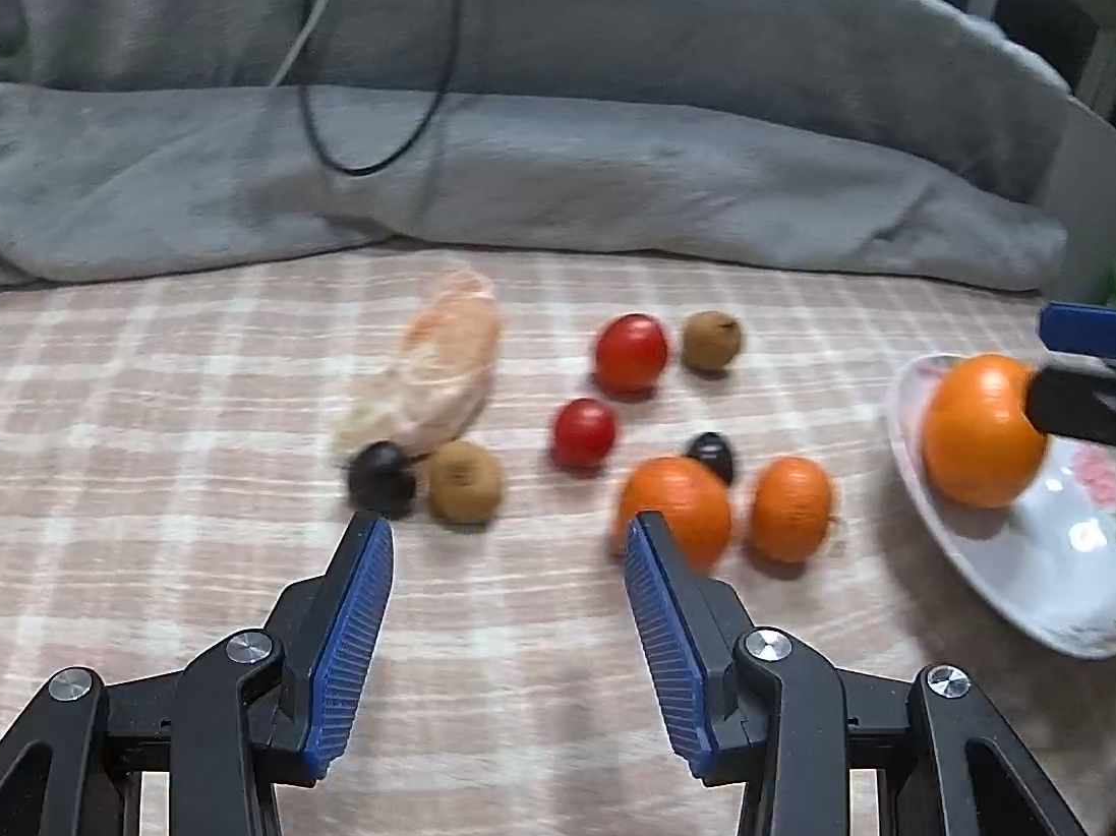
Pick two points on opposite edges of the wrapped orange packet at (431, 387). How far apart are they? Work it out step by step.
Real size ≈ 3.9 cm
Opposite edges: (391, 355), (473, 421)
Size in the image = √((473 - 391)² + (421 - 355)²) = 105 px
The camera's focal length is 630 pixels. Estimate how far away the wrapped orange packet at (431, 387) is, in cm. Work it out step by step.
Depth = focal length · real size / size in the image = 630 · 3.9 / 105 = 23.4 cm
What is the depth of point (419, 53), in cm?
29.4
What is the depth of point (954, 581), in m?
0.200
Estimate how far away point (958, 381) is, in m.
0.215
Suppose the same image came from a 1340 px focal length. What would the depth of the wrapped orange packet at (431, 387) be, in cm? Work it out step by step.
Depth = focal length · real size / size in the image = 1340 · 3.9 / 105 = 49.8 cm
